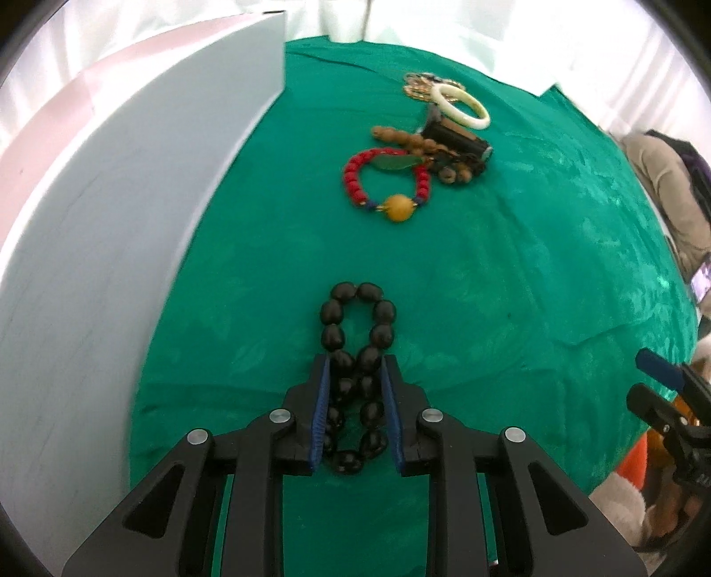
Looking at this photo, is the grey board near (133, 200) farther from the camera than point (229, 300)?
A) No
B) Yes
A

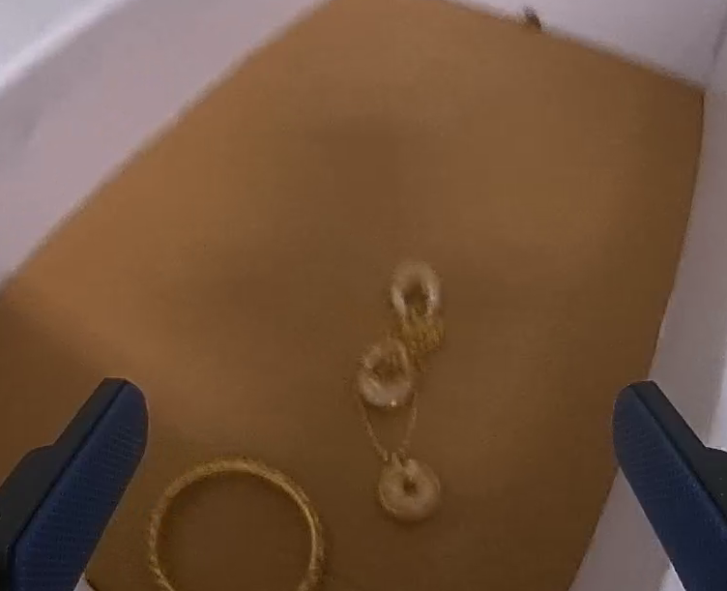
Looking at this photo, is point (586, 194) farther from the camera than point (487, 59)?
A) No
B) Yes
A

